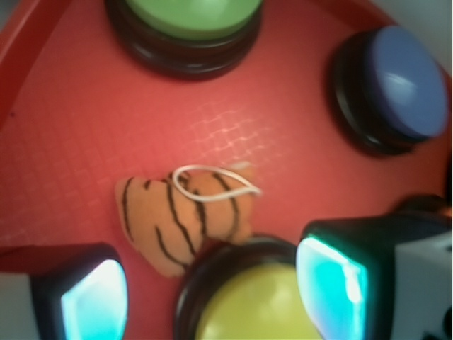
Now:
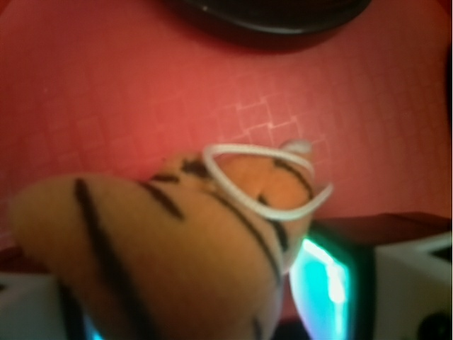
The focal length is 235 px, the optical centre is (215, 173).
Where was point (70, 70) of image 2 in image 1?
[86, 100]
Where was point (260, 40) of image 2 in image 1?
[194, 74]
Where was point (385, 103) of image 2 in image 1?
[276, 101]
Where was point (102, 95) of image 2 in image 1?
[107, 113]
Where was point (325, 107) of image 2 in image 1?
[237, 108]
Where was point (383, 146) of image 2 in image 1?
[277, 127]
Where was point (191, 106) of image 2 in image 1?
[159, 115]
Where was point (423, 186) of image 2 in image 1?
[308, 148]
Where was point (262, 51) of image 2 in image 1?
[197, 79]
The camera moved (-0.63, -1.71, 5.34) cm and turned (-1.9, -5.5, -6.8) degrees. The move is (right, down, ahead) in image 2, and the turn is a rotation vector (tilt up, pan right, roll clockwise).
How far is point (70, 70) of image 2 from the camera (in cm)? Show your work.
In image 1: (86, 100)
Lens distortion: too large to triangulate
Estimated depth ≈ 6.5 cm
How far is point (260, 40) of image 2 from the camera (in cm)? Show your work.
In image 1: (194, 74)
Lens distortion: small
Without the rotation = (194, 74) rotated by (1.9, 5.5, 6.8) degrees = (229, 64)
Shift in x = 229 − 260 = -31 px
Pixels from centre = 229 − 215 = 14 px
Depth = (focal length × move right − pixels from centre × move ahead) ÷ shift = (235 × (-0.63) − 14 × 5.34) ÷ (-31) = (-148.05 − 74.76) ÷ (-31) = -222.81 ÷ (-31) = 7.2 cm
